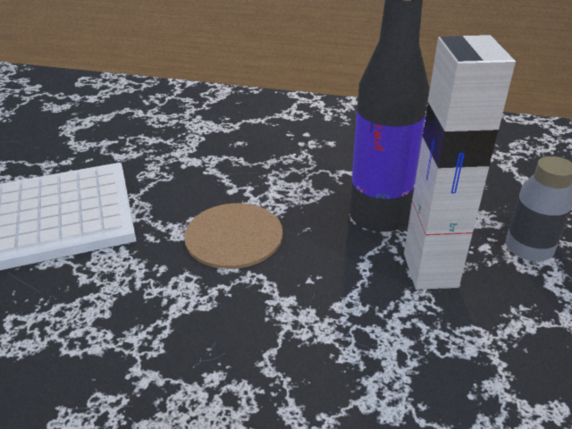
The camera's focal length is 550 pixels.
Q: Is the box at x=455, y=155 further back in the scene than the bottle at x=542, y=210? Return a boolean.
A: False
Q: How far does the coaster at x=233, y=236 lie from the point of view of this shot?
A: Around 0.527 m
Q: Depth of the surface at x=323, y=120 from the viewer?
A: Around 0.717 m
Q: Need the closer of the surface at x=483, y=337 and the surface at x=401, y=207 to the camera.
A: The surface at x=483, y=337
